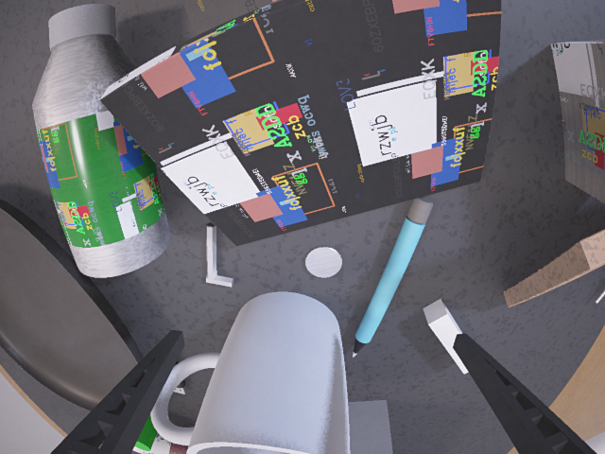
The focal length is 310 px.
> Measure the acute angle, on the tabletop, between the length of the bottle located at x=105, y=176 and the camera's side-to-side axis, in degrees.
88°.
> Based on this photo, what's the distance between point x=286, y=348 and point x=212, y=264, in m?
0.061 m.
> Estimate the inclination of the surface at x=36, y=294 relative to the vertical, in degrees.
90°.
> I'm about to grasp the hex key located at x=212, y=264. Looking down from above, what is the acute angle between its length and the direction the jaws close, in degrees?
84°.
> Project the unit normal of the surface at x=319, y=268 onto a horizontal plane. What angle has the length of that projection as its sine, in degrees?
0°.
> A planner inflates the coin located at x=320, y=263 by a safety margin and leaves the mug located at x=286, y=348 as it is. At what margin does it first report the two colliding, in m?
0.016 m.
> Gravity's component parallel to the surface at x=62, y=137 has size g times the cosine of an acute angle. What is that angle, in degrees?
77°.
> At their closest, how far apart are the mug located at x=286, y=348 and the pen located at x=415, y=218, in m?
0.009 m.
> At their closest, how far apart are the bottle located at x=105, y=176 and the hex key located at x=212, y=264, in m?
0.018 m.
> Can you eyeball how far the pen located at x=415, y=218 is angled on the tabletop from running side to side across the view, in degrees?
78°.
